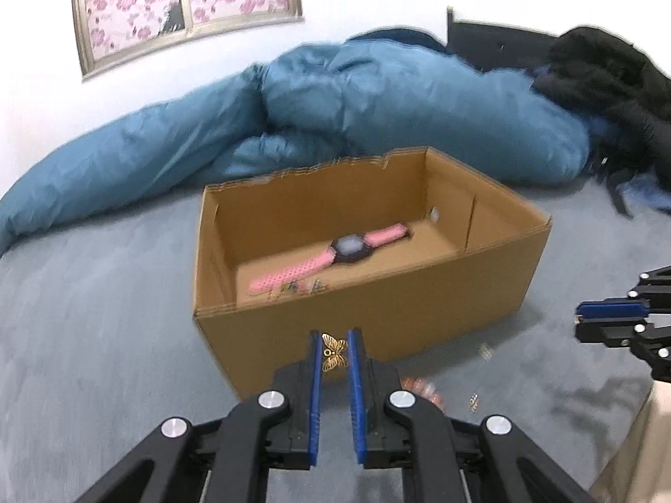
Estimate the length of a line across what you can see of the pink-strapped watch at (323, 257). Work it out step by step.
Actual size ≈ 22.2 cm
Opposite edges: (251, 281), (409, 229)
Size in the image = √((409 − 251)² + (281 − 229)²) = 166 px
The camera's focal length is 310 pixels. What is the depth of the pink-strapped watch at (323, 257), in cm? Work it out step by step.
Distance from the camera = focal length × actual size / size in the image = 310 × 22.2 / 166 = 41.5 cm
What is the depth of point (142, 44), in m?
1.260
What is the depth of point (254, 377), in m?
0.222
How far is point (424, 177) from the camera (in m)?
0.418
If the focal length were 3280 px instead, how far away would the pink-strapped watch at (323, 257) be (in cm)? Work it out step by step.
Distance from the camera = focal length × actual size / size in the image = 3280 × 22.2 / 166 = 438.7 cm
